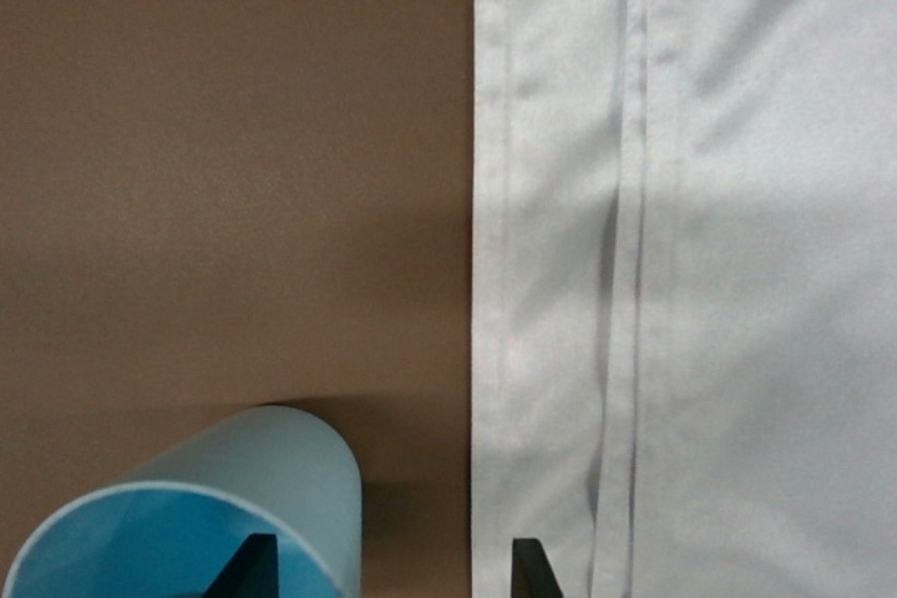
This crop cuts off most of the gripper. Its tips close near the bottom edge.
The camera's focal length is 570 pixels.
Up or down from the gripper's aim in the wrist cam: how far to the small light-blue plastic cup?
0.7 centimeters up
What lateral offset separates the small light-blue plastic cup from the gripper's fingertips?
7.6 centimeters to the left
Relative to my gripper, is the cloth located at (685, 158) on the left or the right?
right
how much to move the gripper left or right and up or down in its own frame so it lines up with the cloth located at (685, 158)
8.8 centimeters to the right, 12.3 centimeters up
